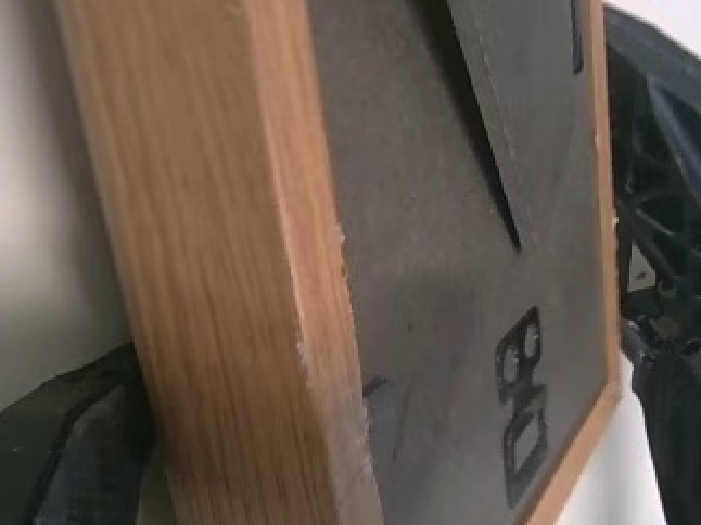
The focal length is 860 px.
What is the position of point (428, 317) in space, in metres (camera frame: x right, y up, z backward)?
(0.009, -0.007, -0.101)

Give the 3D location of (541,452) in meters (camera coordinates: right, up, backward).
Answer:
(0.032, -0.032, -0.144)

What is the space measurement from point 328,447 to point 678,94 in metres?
0.121

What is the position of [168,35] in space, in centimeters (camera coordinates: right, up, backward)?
(-1.5, 1.9, -7.3)

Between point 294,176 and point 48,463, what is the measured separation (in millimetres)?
32

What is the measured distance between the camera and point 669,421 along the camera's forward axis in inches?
3.63

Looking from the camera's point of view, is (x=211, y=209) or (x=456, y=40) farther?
(x=456, y=40)

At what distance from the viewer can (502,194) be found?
11.9 centimetres

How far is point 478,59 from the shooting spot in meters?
0.109

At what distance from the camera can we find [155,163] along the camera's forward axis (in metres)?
0.078

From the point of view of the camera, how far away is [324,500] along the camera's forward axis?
81 millimetres

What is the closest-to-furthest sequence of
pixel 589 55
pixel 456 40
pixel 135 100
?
pixel 135 100
pixel 456 40
pixel 589 55

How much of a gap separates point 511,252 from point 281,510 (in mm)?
57

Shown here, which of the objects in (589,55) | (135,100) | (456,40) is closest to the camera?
(135,100)

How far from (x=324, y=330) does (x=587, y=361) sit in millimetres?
96

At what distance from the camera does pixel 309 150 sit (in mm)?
77

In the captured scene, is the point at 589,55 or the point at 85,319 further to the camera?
the point at 589,55

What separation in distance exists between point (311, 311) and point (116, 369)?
23 millimetres

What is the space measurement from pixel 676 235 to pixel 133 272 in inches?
5.35

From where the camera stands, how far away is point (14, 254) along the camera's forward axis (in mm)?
84

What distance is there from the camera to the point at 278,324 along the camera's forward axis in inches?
3.04

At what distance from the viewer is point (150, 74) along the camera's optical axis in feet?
0.247

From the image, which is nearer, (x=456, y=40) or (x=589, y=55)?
(x=456, y=40)
